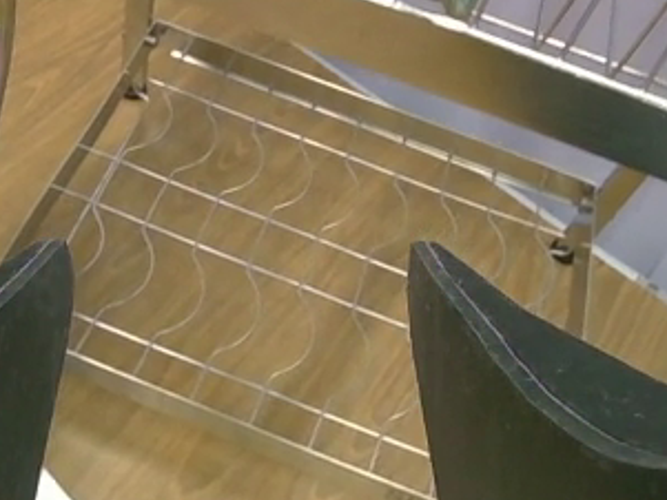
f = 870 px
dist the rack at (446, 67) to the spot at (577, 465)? 9.3 inches.
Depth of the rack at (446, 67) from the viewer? 11.4 inches.
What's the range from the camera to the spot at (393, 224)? 26.5 inches.
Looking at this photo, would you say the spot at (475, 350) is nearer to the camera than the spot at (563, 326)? Yes.
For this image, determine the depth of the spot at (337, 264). 25.4 inches.
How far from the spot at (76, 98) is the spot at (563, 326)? 16.6 inches.
